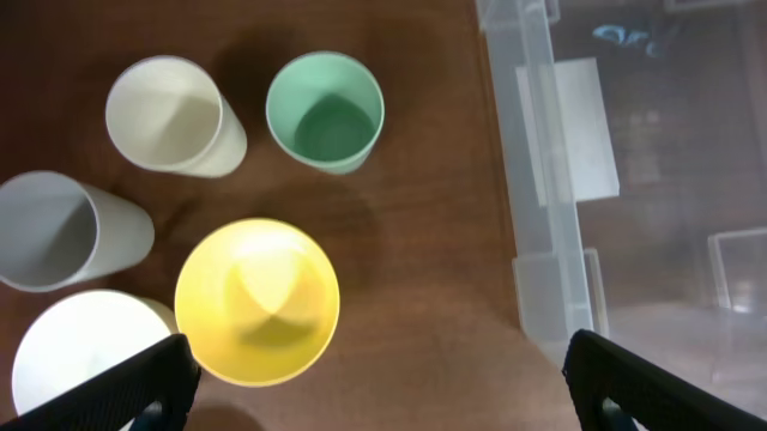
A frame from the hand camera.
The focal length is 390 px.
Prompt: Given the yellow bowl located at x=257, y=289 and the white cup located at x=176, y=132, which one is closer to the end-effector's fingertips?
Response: The yellow bowl.

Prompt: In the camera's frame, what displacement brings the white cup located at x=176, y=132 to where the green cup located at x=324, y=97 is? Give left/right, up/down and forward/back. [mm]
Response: 122 millimeters right / 27 millimeters up / 2 millimeters back.

